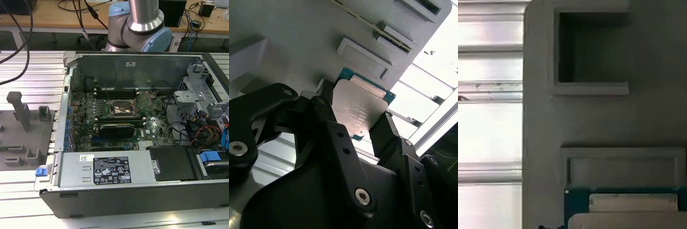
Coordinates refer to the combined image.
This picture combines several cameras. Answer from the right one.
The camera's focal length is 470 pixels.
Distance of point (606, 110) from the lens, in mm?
224 mm
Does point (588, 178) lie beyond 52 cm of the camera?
nope
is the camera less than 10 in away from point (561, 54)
yep
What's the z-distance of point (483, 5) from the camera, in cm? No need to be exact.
23 cm
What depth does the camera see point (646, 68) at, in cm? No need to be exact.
22 cm
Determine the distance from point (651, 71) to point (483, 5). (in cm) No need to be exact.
9 cm
